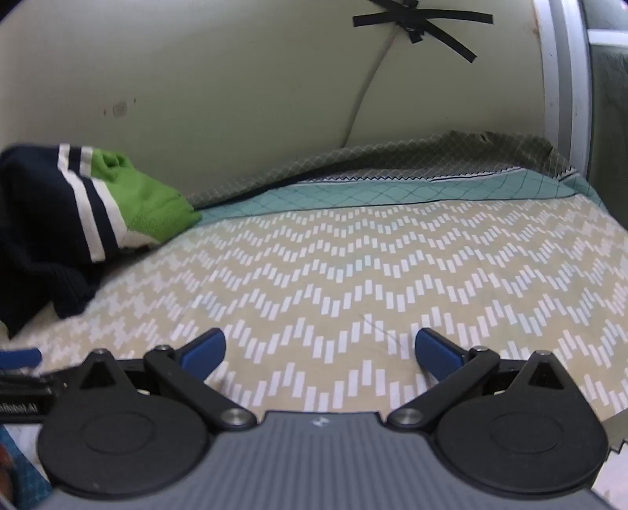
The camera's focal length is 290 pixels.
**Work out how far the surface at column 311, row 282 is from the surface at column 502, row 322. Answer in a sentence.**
That's roughly 0.132 meters.

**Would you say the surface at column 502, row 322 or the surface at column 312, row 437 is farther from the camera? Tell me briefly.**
the surface at column 502, row 322

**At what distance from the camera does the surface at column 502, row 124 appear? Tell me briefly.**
Roughly 0.376 meters.

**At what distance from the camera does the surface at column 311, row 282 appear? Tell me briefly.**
Approximately 0.210 meters.

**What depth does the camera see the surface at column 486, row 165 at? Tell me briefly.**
About 0.365 meters.

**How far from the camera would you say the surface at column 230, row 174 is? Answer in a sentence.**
Its depth is about 0.435 meters.

